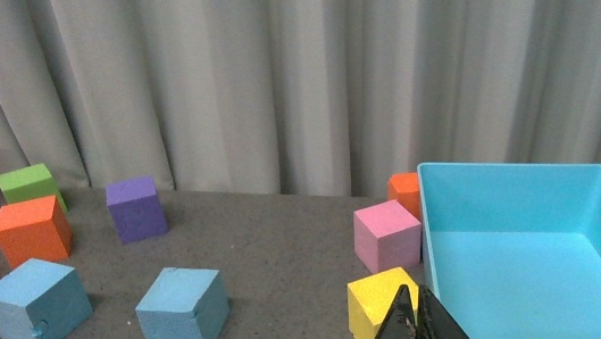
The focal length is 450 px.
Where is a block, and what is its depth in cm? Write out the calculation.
Location: (183, 312)
Edges: (136, 308), (227, 313)
Size in pixels = √((227 − 136)² + (313 − 308)²) = 91 px
True size ≈ 9.0 cm
Depth = focal length × true size / size in pixels = 450 × 9.0 / 91 = 44.5 cm
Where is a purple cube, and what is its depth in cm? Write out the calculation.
Location: (132, 200)
Edges: (126, 180), (144, 238)
Size in pixels = √((144 − 126)² + (238 − 180)²) = 61 px
True size ≈ 8.2 cm
Depth = focal length × true size / size in pixels = 450 × 8.2 / 61 = 60.5 cm
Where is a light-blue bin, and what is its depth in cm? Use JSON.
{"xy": [574, 289], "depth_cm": 51.3}
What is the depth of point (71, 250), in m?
0.584
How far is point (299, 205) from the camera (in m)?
0.681
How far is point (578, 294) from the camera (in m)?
0.508
